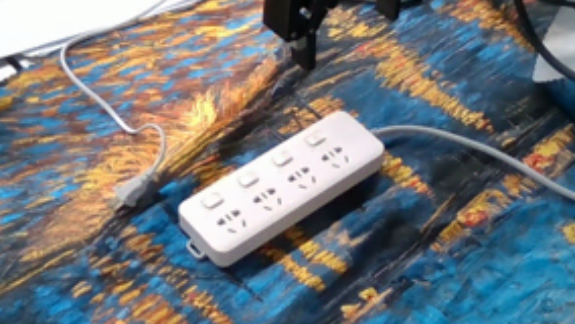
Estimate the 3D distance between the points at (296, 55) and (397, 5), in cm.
10.0
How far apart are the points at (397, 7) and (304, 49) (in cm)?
9.4
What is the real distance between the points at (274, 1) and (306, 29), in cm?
3.5
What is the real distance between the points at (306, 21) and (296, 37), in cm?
2.0
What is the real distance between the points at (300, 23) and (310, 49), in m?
0.028
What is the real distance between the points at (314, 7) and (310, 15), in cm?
0.6
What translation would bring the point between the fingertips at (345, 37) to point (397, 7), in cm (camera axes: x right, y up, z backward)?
4.2, 2.5, -0.3
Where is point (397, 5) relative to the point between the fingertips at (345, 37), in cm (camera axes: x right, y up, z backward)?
4.2, 2.6, -0.1
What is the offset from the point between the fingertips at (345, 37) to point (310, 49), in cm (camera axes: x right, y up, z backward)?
-2.7, -1.7, 4.0
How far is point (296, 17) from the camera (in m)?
0.665
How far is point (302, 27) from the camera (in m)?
0.681
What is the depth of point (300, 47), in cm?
70.0
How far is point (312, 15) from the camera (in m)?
0.676
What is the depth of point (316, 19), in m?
0.682
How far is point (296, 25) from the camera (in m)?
0.671
